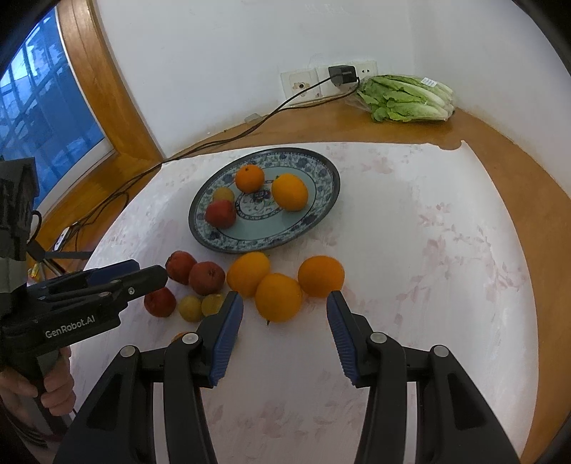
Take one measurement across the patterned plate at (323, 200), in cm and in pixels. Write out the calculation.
Physical size: about 17.1 cm
Opposite edges: (189, 228), (338, 172)
Size in pixels = sqrt((338 - 189)^2 + (228 - 172)^2) = 159 px
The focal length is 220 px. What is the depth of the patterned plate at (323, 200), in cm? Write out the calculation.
Distance = focal length * physical size / size in pixels = 220 * 17.1 / 159 = 23.7 cm
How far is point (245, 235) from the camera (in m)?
0.217
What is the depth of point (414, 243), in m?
0.171
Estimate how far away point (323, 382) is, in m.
0.126
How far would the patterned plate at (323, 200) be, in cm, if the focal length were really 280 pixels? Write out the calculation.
Distance = focal length * physical size / size in pixels = 280 * 17.1 / 159 = 30.1 cm
